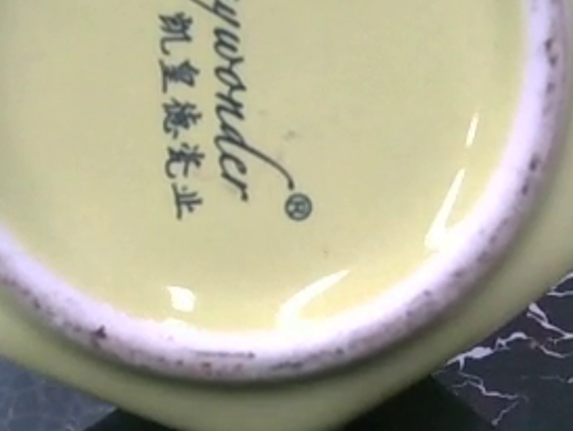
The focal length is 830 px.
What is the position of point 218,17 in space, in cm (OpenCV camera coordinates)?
(-0.6, -1.7, 7.0)

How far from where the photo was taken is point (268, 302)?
0.071 metres

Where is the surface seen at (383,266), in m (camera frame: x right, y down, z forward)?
(0.008, 0.004, 0.070)

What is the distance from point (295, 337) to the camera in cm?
6.9

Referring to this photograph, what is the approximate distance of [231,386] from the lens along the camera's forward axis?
7.1 centimetres

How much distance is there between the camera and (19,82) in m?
0.071

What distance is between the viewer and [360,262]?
0.071m

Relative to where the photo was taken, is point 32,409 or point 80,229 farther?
point 32,409

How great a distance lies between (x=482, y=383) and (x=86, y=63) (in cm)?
46.2

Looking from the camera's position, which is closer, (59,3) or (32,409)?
(59,3)

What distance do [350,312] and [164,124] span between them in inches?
0.88

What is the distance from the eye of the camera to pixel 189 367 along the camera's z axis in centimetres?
6.9

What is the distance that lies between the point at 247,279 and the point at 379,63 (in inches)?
0.85

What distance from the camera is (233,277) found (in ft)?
0.235

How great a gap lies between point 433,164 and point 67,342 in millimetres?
34

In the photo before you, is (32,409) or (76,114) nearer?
(76,114)

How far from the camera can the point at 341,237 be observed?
71 mm

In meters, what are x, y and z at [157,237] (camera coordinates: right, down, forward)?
(-0.011, 0.002, 0.072)

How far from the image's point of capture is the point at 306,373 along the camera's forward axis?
7.1 centimetres

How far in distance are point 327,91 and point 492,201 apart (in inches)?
0.66
